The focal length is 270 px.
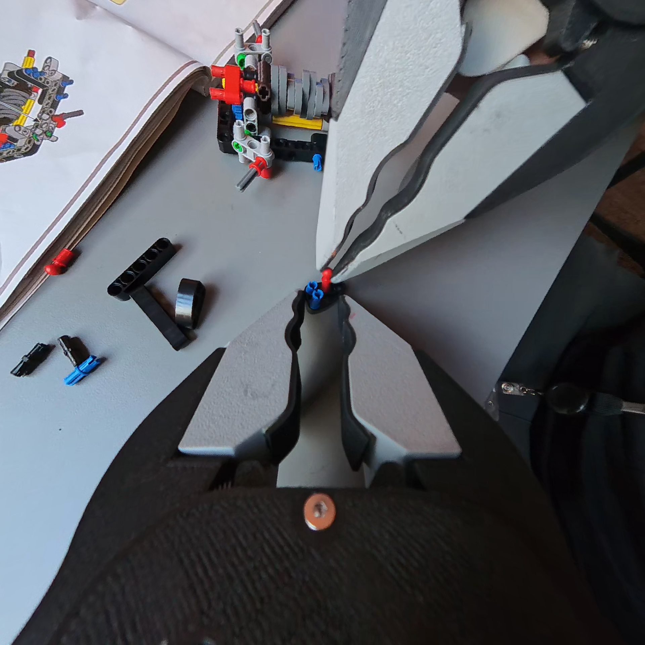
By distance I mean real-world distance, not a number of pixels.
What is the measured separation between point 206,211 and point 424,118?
0.124 meters

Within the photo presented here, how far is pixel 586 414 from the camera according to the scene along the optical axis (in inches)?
8.83

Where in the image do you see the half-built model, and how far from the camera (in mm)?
(265,104), 158 mm

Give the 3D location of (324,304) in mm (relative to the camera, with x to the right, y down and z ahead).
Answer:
(1, -10, 150)

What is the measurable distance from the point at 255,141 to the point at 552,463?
343mm

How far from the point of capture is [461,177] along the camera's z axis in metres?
0.094

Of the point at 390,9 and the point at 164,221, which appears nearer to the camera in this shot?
the point at 390,9

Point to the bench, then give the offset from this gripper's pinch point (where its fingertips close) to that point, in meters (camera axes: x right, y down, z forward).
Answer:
(216,223), offset (-0.061, -0.043, 0.005)

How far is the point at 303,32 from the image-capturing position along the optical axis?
0.204m

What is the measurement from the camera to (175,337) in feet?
0.434

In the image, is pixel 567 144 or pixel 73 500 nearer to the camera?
pixel 567 144

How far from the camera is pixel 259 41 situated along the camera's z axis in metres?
0.174

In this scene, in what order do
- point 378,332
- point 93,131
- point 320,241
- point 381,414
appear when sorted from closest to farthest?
1. point 381,414
2. point 378,332
3. point 320,241
4. point 93,131

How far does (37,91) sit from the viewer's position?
0.494 ft

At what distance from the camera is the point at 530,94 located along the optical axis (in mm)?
78

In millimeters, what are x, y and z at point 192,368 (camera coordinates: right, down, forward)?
(-66, 23, 137)

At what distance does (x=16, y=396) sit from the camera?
0.123 metres

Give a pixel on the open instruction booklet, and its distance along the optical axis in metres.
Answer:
[104,70], 0.156 metres

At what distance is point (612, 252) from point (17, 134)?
0.557 metres

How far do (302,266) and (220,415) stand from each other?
0.346ft
